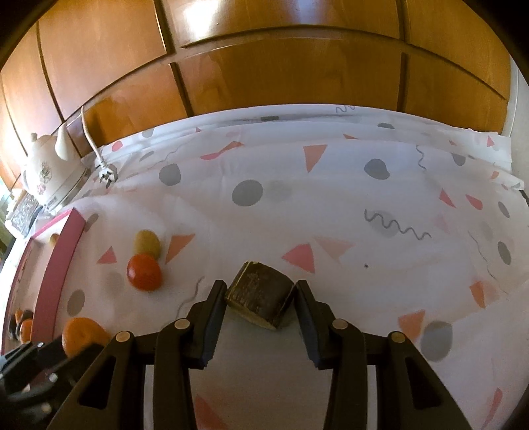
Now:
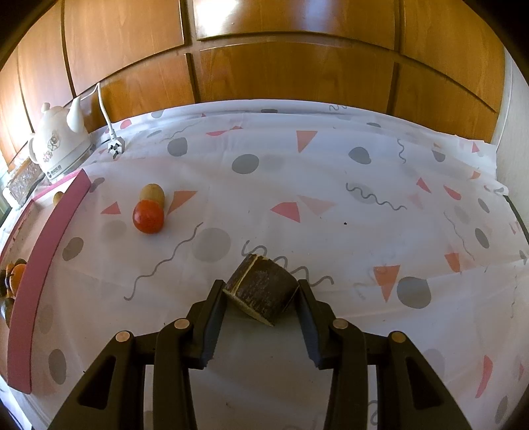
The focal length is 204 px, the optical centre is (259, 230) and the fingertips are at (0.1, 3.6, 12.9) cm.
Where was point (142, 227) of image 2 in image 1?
[138, 284]
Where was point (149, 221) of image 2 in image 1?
[144, 279]
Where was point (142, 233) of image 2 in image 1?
[140, 290]
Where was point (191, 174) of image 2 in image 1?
[187, 210]
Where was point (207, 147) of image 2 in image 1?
[203, 173]
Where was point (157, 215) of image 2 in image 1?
[152, 272]
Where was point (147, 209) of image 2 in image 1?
[140, 269]
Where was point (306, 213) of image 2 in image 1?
[323, 260]
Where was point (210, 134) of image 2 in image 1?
[204, 158]
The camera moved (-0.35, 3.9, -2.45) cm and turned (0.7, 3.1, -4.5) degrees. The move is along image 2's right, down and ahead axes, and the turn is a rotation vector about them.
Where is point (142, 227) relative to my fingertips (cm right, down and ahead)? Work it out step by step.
In image 1: (138, 284)
Lens distortion: too large to triangulate
Estimated depth ~ 14.7 cm
Right of the camera ~ -9.6 cm
Down from the camera ~ -0.3 cm
Offset = (right, down, depth) - fingertips = (-9.6, -0.3, 14.7) - (0.1, 3.6, 12.9) = (-9.7, -3.9, 1.8) cm
Would the fingertips close on that exact spot? no
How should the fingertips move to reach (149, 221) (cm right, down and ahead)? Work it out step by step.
In image 1: (144, 279)
Lens distortion: too large to triangulate
Estimated depth ~ 14.6 cm
Right of the camera ~ -8.8 cm
Down from the camera ~ -0.7 cm
Offset = (right, down, depth) - fingertips = (-8.8, -0.7, 14.6) - (0.1, 3.6, 12.9) = (-8.9, -4.3, 1.7) cm
Would the fingertips close on that exact spot? no
